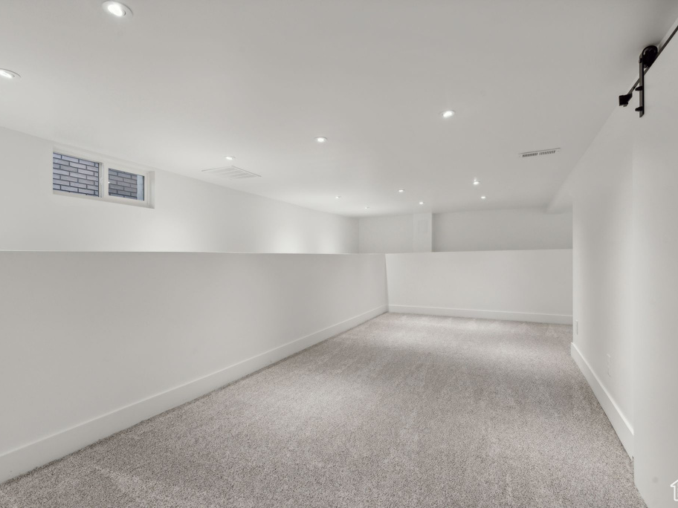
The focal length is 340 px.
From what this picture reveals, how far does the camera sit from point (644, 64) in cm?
190

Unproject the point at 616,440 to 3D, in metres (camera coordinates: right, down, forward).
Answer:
(1.74, 1.18, 2.22)

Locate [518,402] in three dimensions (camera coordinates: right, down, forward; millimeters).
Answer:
(1422, 1187, 2774)

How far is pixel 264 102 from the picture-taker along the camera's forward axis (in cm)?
252

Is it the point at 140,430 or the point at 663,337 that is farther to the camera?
the point at 140,430

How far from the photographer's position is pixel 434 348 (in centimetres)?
437

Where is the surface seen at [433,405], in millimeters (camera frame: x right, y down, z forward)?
(729, 1183, 2690)

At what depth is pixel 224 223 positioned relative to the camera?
5.25 meters

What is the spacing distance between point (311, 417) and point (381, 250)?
23.4 feet

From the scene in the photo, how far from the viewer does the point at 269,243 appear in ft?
20.5

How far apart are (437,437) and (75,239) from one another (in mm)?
3849

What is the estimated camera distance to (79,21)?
159 centimetres

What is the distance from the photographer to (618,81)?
7.50ft

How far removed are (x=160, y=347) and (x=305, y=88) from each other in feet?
7.17

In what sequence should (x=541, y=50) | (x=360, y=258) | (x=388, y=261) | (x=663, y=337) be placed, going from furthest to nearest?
(x=388, y=261)
(x=360, y=258)
(x=541, y=50)
(x=663, y=337)

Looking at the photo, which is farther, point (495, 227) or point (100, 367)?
point (495, 227)

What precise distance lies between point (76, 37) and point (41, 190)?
2185mm

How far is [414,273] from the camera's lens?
7248 millimetres

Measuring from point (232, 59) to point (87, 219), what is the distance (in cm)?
275

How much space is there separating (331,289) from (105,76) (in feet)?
12.0

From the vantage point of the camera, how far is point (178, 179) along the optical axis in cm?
454

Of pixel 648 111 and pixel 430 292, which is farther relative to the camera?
pixel 430 292

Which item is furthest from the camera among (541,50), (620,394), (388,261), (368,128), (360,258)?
(388,261)
